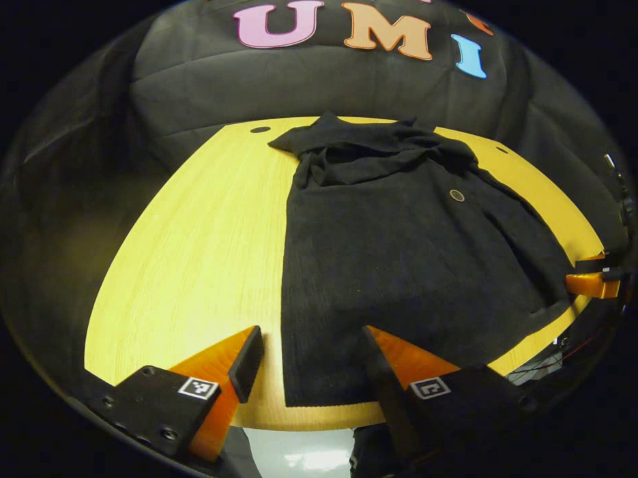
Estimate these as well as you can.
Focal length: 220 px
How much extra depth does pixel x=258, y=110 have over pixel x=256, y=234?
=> 14.7 in
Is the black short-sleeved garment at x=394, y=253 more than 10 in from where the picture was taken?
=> No
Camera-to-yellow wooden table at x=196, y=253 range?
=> 7.6 in
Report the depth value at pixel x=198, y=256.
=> 7.5 in
